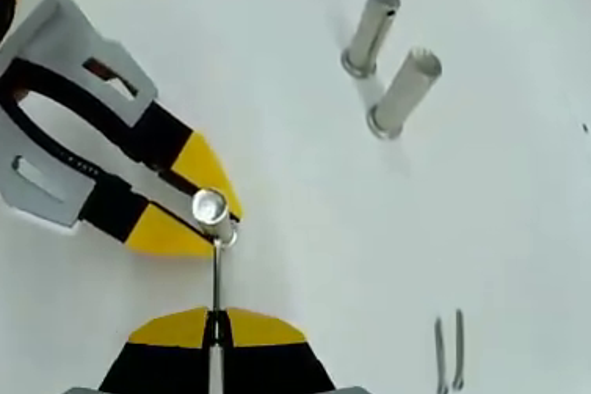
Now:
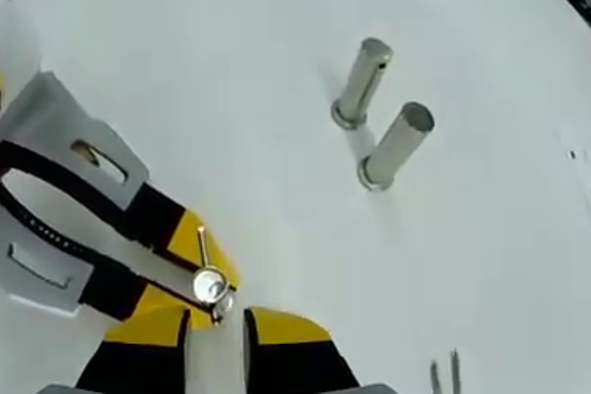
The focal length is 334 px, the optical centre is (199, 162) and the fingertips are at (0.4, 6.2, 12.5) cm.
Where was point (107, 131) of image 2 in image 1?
[119, 50]
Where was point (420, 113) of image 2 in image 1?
[427, 58]
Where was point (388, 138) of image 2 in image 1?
[396, 84]
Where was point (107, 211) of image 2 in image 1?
[114, 128]
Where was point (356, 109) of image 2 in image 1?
[366, 57]
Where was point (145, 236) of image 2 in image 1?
[149, 156]
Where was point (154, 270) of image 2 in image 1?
[156, 190]
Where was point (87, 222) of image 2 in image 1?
[93, 143]
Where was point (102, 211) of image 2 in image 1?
[109, 128]
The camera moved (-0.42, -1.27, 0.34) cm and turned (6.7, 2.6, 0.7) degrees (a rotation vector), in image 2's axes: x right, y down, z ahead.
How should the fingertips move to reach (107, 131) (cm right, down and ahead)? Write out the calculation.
Same point in image 1: (119, 50)
Lens distortion: too large to triangulate
Estimated depth ≈ 13.2 cm
Right of the camera ≈ -3.8 cm
Down from the camera ≈ -1.3 cm
From the fingertips = (right, down, depth) - fingertips = (-3.8, -1.3, 13.2) - (0.4, 6.2, 12.5) = (-4.2, -7.5, 0.7) cm
Would closing now pinch that exact spot? no
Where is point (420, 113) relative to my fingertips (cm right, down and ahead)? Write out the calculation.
Same point in image 1: (427, 58)
Lens distortion: too large to triangulate
Estimated depth ≈ 13.8 cm
Right of the camera ≈ 11.0 cm
Down from the camera ≈ -2.4 cm
From the fingertips = (right, down, depth) - fingertips = (11.0, -2.4, 13.8) - (0.4, 6.2, 12.5) = (10.6, -8.6, 1.3) cm
Would closing now pinch that exact spot? no
